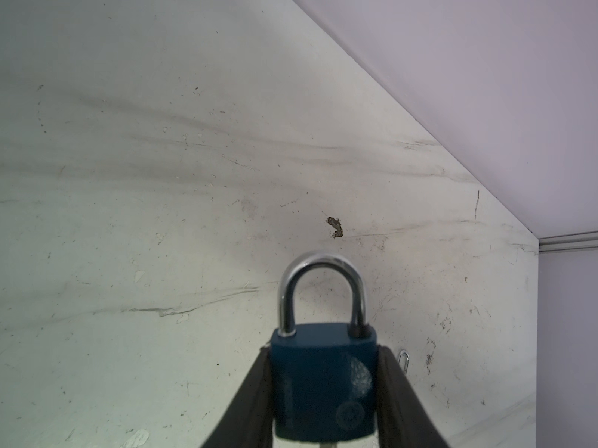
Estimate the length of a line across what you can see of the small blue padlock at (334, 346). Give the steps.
Real size: about 3.6 cm
Opposite edges: (270, 345), (377, 348)
Size in pixels = sqrt((377 - 270)^2 + (348 - 345)^2) = 107 px
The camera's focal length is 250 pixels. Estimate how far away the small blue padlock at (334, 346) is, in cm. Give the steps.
Depth = focal length * real size / size in pixels = 250 * 3.6 / 107 = 8.4 cm
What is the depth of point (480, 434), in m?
0.431
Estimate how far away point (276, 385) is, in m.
0.084
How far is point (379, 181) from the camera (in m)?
0.417
